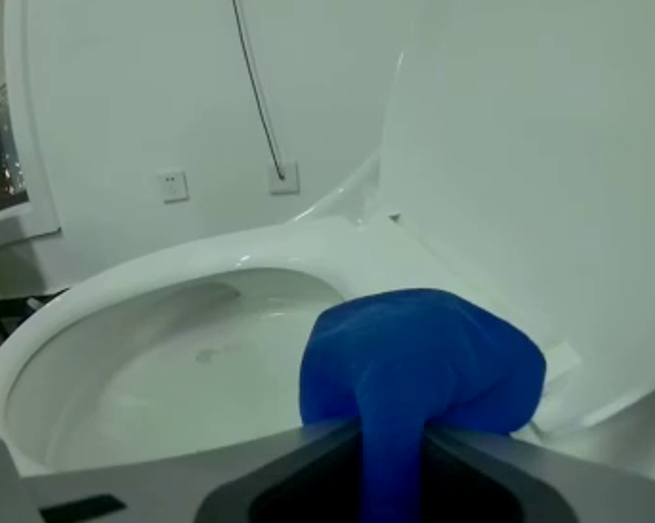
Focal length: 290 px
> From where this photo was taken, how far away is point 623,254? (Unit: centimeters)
8.8 centimeters.
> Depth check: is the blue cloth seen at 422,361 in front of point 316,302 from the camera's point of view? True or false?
True.
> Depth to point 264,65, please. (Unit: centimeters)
70.8 centimeters.
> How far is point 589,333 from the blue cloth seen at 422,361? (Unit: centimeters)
9.3 centimeters.
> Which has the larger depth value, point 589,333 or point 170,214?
Point 170,214.
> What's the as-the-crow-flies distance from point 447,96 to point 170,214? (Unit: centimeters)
90.2 centimeters.
